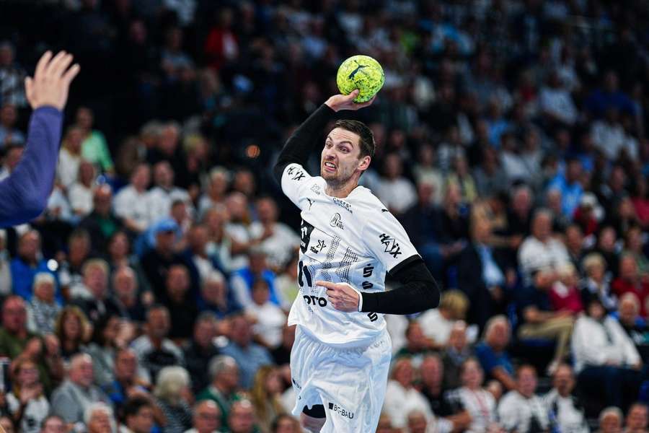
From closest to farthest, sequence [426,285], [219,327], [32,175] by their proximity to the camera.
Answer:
[32,175]
[426,285]
[219,327]

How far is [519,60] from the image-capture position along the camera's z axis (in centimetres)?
2480

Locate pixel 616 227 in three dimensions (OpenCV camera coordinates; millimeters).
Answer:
(5414, 207, 19953)

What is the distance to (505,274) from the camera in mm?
17609

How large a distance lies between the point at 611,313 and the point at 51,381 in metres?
8.78

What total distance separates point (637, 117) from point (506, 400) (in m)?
12.3

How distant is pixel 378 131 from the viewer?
19.2 m

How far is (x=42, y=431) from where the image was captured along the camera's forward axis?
1145cm

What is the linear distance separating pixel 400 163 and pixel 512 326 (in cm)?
383

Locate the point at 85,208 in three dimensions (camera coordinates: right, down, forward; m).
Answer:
(-3.36, -0.11, 15.12)

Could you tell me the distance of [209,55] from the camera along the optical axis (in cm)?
1916

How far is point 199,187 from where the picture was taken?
661 inches

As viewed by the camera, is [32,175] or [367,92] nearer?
[32,175]

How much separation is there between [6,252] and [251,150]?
5428mm

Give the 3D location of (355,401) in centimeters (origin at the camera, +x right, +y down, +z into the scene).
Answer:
(22, 131, 763)

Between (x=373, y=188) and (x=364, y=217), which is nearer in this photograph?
(x=364, y=217)

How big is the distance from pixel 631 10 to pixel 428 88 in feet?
30.0

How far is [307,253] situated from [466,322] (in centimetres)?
907

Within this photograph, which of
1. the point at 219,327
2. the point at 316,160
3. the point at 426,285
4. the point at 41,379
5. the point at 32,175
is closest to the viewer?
the point at 32,175

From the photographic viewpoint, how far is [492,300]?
17.0m

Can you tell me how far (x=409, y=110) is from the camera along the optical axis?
67.8 ft

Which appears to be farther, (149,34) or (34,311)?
(149,34)

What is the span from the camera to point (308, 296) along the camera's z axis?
778cm
